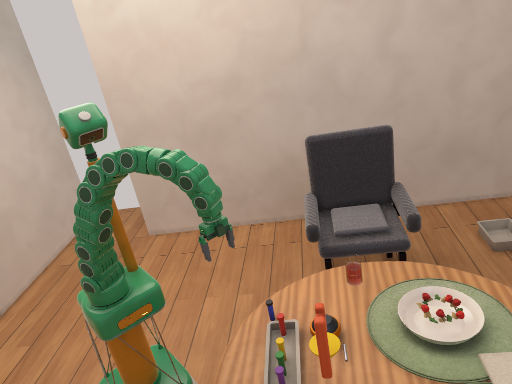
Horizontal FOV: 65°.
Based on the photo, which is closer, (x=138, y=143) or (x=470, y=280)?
(x=470, y=280)

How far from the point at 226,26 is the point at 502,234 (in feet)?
8.650

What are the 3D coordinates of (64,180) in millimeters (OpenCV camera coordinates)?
(-2017, -121, 4251)

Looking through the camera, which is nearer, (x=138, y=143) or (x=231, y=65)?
(x=231, y=65)

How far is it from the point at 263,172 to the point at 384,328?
2.316 metres

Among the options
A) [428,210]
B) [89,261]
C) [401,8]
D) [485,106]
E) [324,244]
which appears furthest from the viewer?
[428,210]

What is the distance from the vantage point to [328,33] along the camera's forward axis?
3.089m

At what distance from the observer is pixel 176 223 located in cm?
394.9

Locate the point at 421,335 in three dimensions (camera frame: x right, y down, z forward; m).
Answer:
(0.546, 0.474, 1.332)

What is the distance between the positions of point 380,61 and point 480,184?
141.1 cm

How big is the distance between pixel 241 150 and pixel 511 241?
7.128 ft

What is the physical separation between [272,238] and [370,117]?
1.325m

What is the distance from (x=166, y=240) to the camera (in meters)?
3.879

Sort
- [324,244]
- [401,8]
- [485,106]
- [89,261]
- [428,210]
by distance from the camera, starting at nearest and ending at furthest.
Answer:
[89,261], [324,244], [401,8], [485,106], [428,210]

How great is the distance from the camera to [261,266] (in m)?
3.222

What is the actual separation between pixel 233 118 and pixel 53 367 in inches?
88.48

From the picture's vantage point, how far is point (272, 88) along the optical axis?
3305mm

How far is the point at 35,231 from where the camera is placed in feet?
12.246

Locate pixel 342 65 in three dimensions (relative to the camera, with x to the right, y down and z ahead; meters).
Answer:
(0.682, -0.997, 3.180)

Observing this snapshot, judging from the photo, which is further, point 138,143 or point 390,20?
point 138,143

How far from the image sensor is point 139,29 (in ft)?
10.493

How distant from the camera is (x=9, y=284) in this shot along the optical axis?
132.11 inches

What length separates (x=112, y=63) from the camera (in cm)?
333.3
